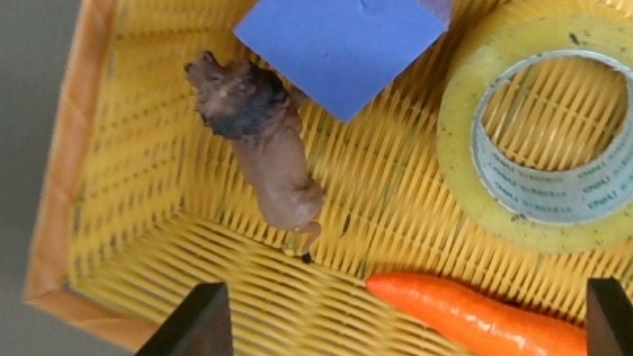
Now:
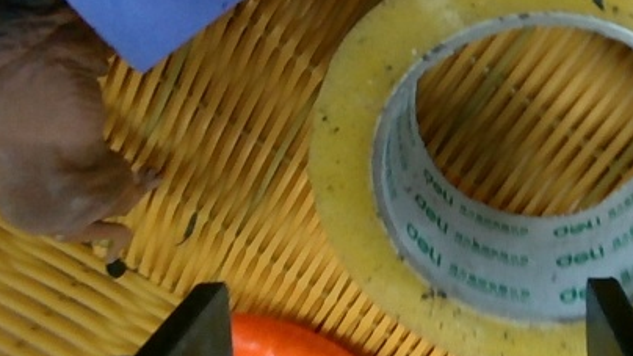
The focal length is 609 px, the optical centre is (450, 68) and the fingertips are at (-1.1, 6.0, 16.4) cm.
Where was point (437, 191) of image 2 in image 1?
[503, 165]
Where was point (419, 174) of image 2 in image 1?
[491, 156]
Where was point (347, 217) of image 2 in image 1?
[462, 181]
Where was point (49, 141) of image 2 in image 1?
[287, 174]
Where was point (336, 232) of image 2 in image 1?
[457, 192]
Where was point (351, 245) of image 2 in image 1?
[467, 198]
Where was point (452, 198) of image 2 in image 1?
[512, 168]
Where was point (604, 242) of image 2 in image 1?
[608, 173]
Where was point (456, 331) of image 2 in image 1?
[534, 236]
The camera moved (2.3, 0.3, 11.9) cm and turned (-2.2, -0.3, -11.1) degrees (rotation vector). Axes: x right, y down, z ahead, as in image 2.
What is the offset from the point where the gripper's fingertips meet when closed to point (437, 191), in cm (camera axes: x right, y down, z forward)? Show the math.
In image 1: (503, 165)
Lens distortion: small
Corrected for the turn = (503, 165) rotated by (2.2, 0.3, 11.1) degrees = (489, 150)
Disparity in x = 489 − 437 = 52 px
Pixels from centre = 489 − 450 = 39 px
Depth = (focal length × move right − pixels from centre × move ahead) / disparity = (609 × 2.3 − 39 × 11.9) / 52 = (1400.7 − 464.1) / 52 = 936.6 / 52 = 18.0 cm
Right of the camera = (x − centre x) × depth / focal length = (437 − 450) × 18.0 / 609 = -0.4 cm
Down from the camera = (y − centre y) × depth / focal length = (191 − 68) × 18.0 / 609 = 3.6 cm
From the fingertips = (right, down, depth) − fingertips = (-0.4, 3.6, 18.0) − (-1.1, 6.0, 16.4) = (0.7, -2.4, 1.6) cm
Between the fingers? no
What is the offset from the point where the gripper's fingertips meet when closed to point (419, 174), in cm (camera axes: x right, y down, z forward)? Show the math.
In image 1: (491, 156)
Lens distortion: small
Corrected for the turn = (491, 156) rotated by (2.2, 0.3, 11.1) degrees = (479, 139)
Disparity in x = 479 − 419 = 60 px
Pixels from centre = 479 − 450 = 29 px
Depth = (focal length × move right − pixels from centre × move ahead) / disparity = (609 × 2.3 − 29 × 11.9) / 60 = (1400.7 − 345.1) / 60 = 1055.6 / 60 = 17.6 cm
Right of the camera = (x − centre x) × depth / focal length = (419 − 450) × 17.6 / 609 = -0.9 cm
Down from the camera = (y − centre y) × depth / focal length = (174 − 68) × 17.6 / 609 = 3.1 cm
From the fingertips = (right, down, depth) − fingertips = (-0.9, 3.1, 17.6) − (-1.1, 6.0, 16.4) = (0.2, -2.9, 1.2) cm
Between the fingers? no
